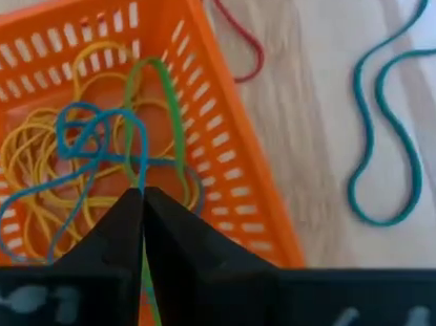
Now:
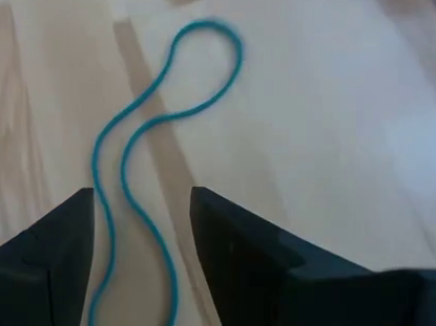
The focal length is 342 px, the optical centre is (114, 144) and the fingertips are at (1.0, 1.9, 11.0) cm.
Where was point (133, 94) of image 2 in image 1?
[387, 31]
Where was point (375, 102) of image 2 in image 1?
out of view
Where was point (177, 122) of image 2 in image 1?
[423, 58]
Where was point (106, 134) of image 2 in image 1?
[365, 59]
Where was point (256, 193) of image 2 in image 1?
out of view
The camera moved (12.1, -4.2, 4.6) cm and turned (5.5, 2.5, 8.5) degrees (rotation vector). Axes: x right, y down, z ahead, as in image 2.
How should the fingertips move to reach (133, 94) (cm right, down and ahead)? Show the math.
Match in image 1: (387, 31)
Lens distortion: small
With the camera's turn undone = (387, 31) rotated by (-5.5, -2.5, -8.5) degrees = (340, 34)
Shift in x = 340 - 133 = 207 px
Pixels from centre = 340 - 114 = 226 px
Depth = (focal length * move right - pixels from centre * move ahead) / shift = (342 * 12.1 - 226 * 4.6) / 207 = (4138.2 - 1039.6) / 207 = 3098.6 / 207 = 15.0 cm
Right of the camera = (x - centre x) * depth / focal length = (133 - 114) * 15.0 / 342 = 0.8 cm
Down from the camera = (y - centre y) * depth / focal length = (94 - 144) * 15.0 / 342 = -2.2 cm
Offset = (right, down, depth) - fingertips = (0.8, -2.2, 15.0) - (1.0, 1.9, 11.0) = (-0.2, -4.1, 4.0) cm
Between the fingers? no
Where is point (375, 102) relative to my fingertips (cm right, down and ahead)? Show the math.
Match in image 1: out of view, so can't triangulate
Depth by eye ~ 14.0 cm
Right of the camera ~ 10.9 cm
Down from the camera ~ -1.8 cm
Offset = (right, down, depth) - fingertips = (10.9, -1.8, 14.0) - (1.0, 1.9, 11.0) = (9.9, -3.7, 3.0) cm
Between the fingers? no
